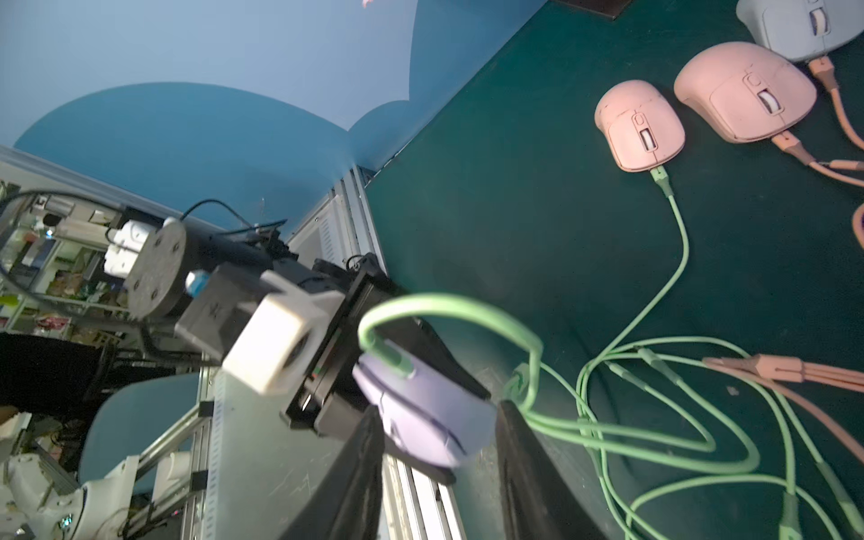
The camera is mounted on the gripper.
Input: What's the span of the mouse at column 637, row 120 along its longest direction in inches?
Output: 3.6
Input: depth from camera for the mouse at column 637, row 120
Report lengths in inches.
Output: 11.8
